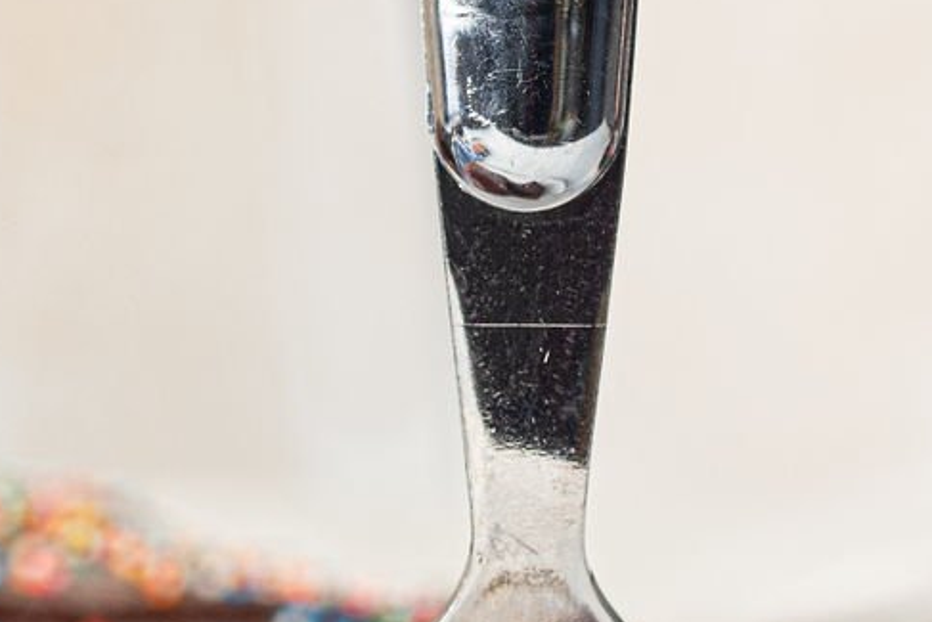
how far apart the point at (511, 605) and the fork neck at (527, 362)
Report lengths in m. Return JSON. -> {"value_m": 0.015}
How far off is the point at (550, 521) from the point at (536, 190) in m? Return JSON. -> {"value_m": 0.021}
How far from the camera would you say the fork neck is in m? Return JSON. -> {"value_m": 0.300}
